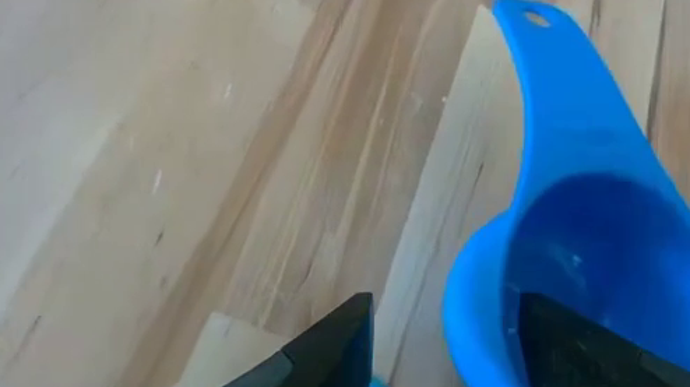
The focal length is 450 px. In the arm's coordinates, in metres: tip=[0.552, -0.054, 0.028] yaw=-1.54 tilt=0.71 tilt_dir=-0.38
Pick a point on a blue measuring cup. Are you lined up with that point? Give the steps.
Blue measuring cup: at (577, 264)
Where the gripper would land if lowered vertically: (409, 327)
Gap right in the picture: about 0.049 m
Gap up in the picture: about 0.019 m
Picture right, in the arm's axes = (cos(yaw), sin(yaw)) = (cos(-1.54), sin(-1.54)) = (0.031, -1.000)
Picture up, in the arm's axes = (-sin(yaw), cos(yaw)) = (1.000, 0.031)
Move = gap right * picture right + gap up * picture up = 0.049 * (0.031, -1.000) + 0.019 * (1.000, 0.031) = (0.021, -0.048) m
New position = tip + move = (0.552, -0.054) + (0.021, -0.048) = (0.573, -0.102) m
Length of the move = sqrt(0.021^2 + (-0.048)^2) = 0.052 m
Lined up (within 0.02 m)? 0.052 >= 0.02, so no
